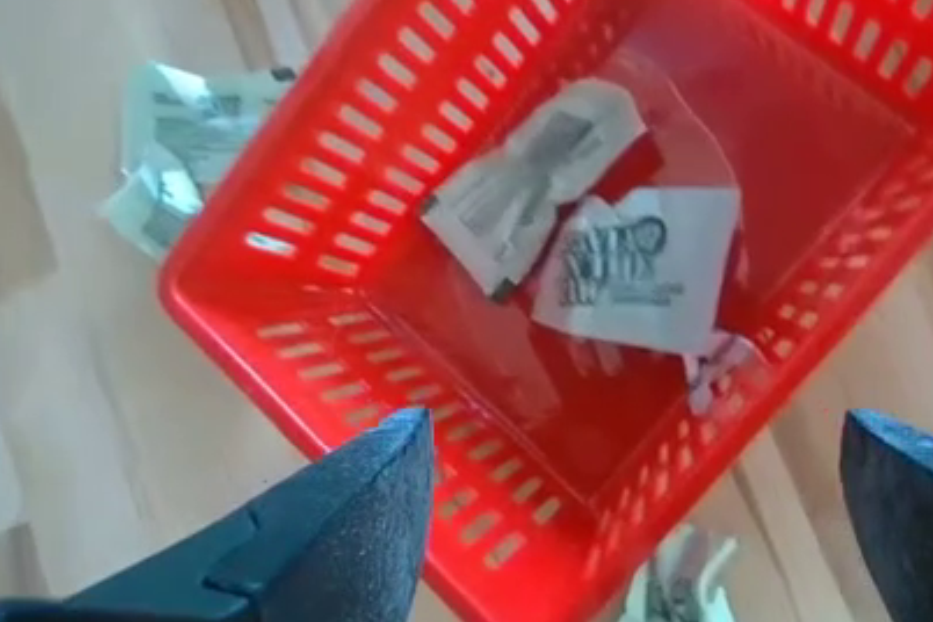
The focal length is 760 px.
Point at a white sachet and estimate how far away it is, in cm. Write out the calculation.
Position in the image: (634, 268)
Opposite edges: (556, 242), (722, 275)
Apparent size = sqrt((722 - 556)^2 + (275 - 242)^2) = 169 px
Real size: about 4.3 cm
Distance from the camera = focal length * real size / apparent size = 760 * 4.3 / 169 = 19.3 cm
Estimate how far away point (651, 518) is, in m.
0.143
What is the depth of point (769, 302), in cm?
18.2
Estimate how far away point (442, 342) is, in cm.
20.4
